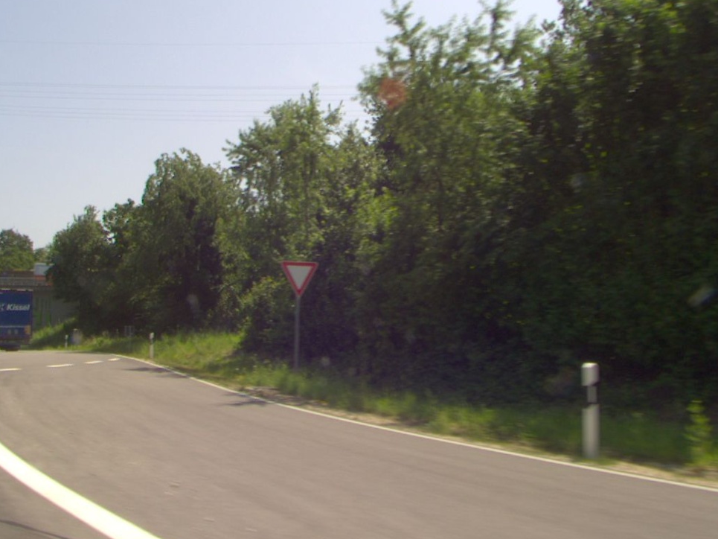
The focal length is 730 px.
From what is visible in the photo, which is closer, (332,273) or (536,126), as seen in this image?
(536,126)

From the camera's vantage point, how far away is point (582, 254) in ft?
46.0

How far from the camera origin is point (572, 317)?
1412 cm

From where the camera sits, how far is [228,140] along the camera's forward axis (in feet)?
81.3

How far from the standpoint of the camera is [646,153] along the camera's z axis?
513 inches

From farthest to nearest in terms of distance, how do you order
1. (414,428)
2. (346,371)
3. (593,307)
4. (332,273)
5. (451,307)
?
(332,273) → (346,371) → (451,307) → (593,307) → (414,428)

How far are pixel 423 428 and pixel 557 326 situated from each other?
4540mm

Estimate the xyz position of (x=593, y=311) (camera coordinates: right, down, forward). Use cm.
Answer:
(422, 75, 1360)

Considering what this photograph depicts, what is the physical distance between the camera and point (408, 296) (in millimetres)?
18105

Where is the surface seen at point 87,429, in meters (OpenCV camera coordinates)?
(-3.43, 1.93, 8.93)

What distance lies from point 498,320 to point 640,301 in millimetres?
3978

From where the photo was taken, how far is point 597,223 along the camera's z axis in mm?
13977

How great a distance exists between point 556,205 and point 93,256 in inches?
2269

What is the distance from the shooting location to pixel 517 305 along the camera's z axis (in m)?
16.2

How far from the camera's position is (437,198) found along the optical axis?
16.8 m

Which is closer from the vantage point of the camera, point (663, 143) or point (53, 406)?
point (53, 406)

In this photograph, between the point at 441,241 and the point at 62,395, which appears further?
the point at 441,241

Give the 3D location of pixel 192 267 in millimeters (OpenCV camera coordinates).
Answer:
(-10275, -113, 44180)

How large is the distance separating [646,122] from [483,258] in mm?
3980

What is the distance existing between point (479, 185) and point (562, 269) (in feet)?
12.4

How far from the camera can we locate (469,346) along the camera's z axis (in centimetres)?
1678

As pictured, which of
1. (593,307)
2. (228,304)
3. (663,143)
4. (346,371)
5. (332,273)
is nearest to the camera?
(663,143)

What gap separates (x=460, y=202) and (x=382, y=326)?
502cm
